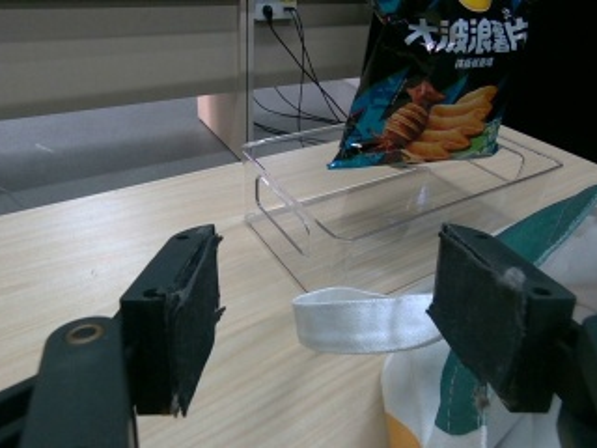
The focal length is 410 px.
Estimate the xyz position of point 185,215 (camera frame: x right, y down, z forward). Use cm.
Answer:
(-11.1, -0.8, 39.8)

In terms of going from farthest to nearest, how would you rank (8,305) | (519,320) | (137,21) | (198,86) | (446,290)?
(198,86) → (137,21) → (8,305) → (446,290) → (519,320)

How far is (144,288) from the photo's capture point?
0.074 meters

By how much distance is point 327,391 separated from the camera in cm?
25.6

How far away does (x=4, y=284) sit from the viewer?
307 mm

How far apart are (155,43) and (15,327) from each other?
4.302 feet

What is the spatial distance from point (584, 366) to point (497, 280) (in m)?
0.021

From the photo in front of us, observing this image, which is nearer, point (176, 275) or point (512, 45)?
point (176, 275)

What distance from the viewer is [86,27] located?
1.230 metres

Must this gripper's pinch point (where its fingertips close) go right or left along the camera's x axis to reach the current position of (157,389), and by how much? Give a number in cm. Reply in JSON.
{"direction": "left", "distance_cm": 3.5}

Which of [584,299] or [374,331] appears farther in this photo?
[584,299]

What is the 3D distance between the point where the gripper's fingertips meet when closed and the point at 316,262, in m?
0.196

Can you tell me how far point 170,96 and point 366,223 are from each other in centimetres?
129.4

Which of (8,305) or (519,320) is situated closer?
(519,320)

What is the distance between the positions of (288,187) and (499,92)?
0.684 feet

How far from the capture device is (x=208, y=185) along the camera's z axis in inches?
17.59

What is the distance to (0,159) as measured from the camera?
166.4 centimetres

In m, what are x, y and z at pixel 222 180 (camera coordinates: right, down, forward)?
(-0.085, -0.049, 0.459)

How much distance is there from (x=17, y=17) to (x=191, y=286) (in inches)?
56.28

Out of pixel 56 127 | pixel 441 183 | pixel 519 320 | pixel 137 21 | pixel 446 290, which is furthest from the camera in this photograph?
pixel 56 127

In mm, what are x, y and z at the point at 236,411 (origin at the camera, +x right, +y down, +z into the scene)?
(-37, 112, 242)

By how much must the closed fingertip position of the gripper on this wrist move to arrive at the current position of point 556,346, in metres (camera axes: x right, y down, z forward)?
(0.036, 0.014, -0.043)

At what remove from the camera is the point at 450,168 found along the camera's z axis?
0.513 metres

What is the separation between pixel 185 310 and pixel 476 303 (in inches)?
2.34

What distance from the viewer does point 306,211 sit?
0.285m

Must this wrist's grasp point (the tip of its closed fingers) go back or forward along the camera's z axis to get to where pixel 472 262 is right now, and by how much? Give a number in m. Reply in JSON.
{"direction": "back", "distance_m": 0.027}

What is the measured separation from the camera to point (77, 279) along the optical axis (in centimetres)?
31.8
